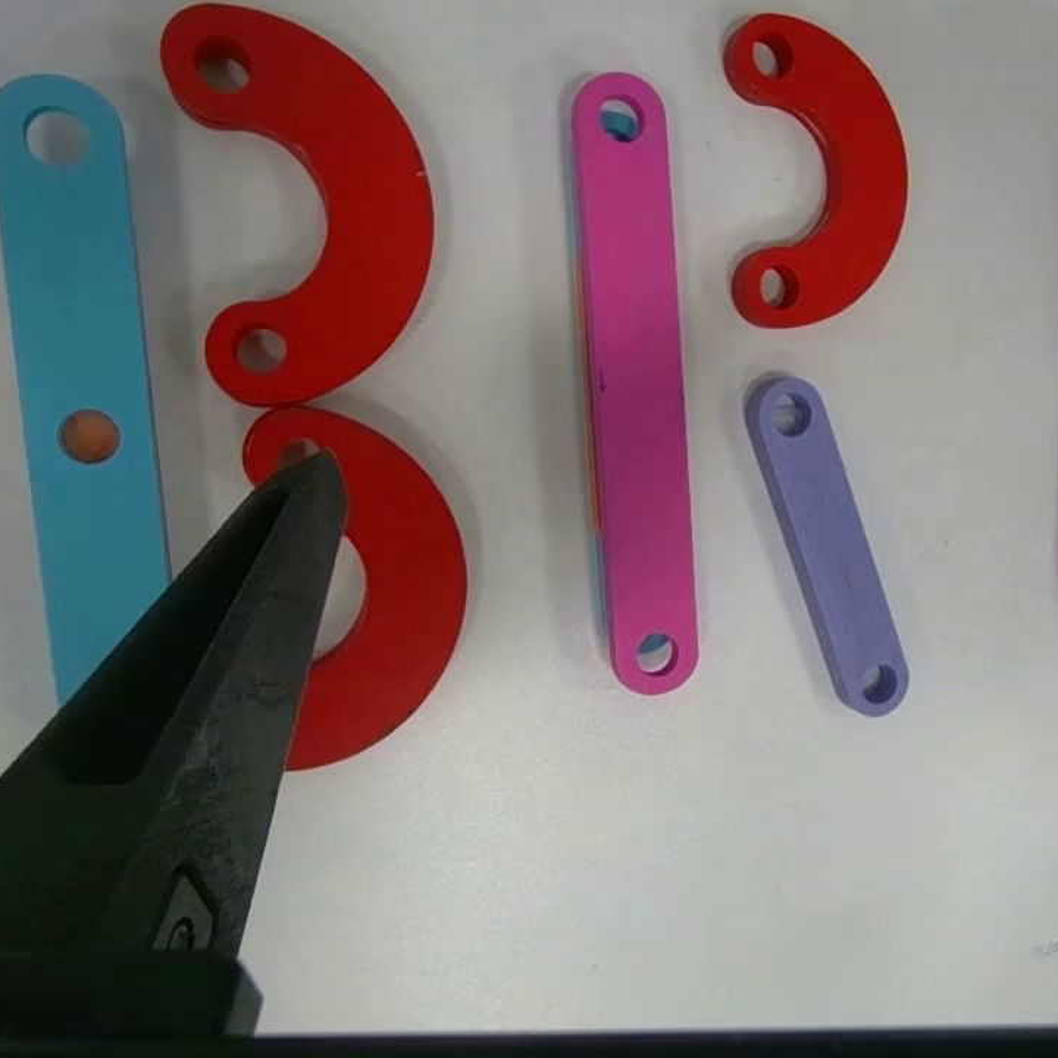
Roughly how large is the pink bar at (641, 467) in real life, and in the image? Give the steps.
Physical span ≈ 13.2 cm
Opposite edges: (615, 73), (656, 692)
Span in pixels = √((656 - 615)² + (692 - 73)²) = 620 px
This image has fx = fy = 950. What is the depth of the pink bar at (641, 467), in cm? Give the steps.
Depth = focal length × physical span / span in pixels = 950 × 13.2 / 620 = 20.2 cm
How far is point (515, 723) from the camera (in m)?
0.209
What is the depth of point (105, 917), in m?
0.063
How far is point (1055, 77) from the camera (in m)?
0.245
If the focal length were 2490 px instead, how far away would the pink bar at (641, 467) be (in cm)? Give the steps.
Depth = focal length × physical span / span in pixels = 2490 × 13.2 / 620 = 53.0 cm
